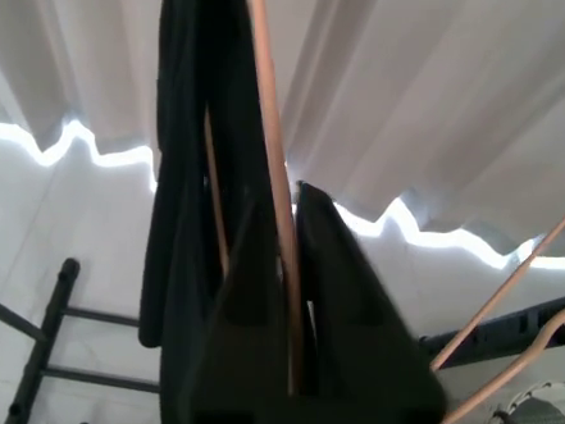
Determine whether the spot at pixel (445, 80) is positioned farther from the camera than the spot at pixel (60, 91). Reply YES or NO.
NO

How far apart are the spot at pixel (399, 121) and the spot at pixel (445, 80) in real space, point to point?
The direct distance between the spot at pixel (399, 121) and the spot at pixel (445, 80) works out to 11.5 centimetres.

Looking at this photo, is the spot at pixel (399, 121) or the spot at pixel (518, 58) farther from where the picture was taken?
Comparing the spot at pixel (399, 121) with the spot at pixel (518, 58), the object at greater depth is the spot at pixel (399, 121).

